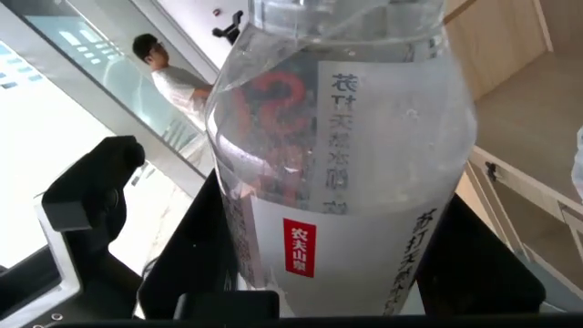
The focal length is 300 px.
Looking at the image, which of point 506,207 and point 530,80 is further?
point 506,207

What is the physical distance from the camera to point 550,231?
3.283ft

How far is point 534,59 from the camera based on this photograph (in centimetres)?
77.9

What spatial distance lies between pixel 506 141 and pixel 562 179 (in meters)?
0.16

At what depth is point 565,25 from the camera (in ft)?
2.39

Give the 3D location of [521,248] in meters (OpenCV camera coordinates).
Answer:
(0.837, 0.307, 1.065)

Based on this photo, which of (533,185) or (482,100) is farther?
(482,100)

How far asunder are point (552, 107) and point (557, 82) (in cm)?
8.9

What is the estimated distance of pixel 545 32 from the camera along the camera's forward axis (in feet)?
2.44

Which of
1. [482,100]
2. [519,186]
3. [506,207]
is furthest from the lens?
[506,207]

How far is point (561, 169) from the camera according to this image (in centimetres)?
56.4

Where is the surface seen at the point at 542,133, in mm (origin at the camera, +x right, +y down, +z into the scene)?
(547, -65, 637)

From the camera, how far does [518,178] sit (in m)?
0.69

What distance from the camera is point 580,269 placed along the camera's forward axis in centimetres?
89.3

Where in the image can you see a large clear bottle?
(337, 136)

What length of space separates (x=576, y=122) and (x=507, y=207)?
1.506 ft

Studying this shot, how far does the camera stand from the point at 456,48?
2.444 ft

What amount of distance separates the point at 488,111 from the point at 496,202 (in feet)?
1.20
